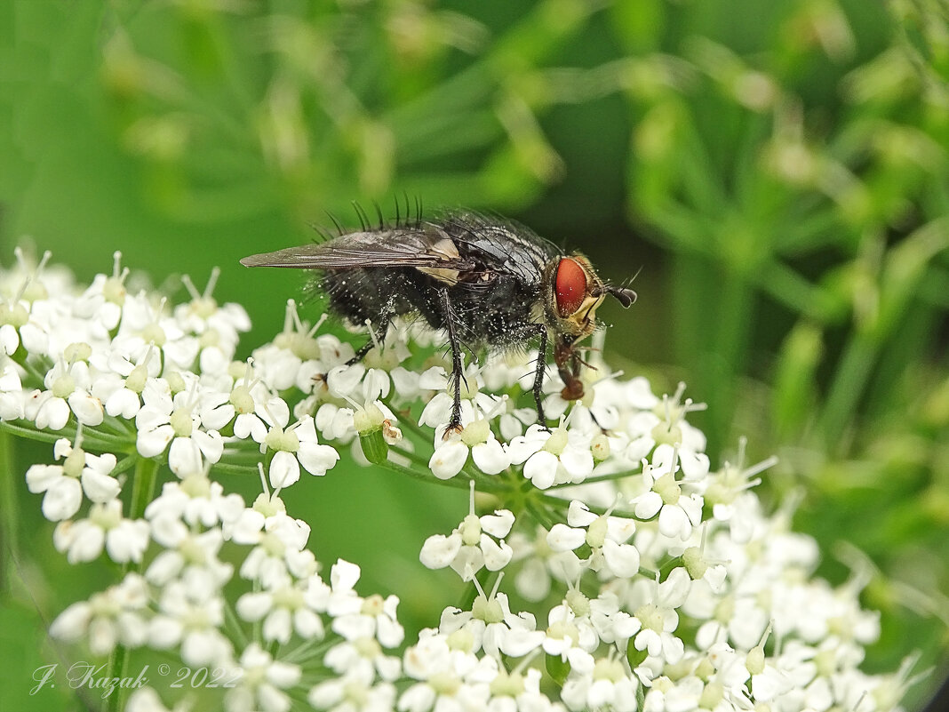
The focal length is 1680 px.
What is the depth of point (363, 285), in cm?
4.9
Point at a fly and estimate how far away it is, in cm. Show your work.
Position in the image: (463, 290)
Edge pixels: (244, 259), (628, 304)
Apparent size = sqrt((628 - 244)**2 + (304 - 259)**2) = 387 px
Physical size ~ 1.1 cm
Depth = focal length * physical size / apparent size = 1680 * 1.1 / 387 = 4.8 cm
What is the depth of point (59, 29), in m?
0.056
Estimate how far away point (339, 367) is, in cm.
4.7
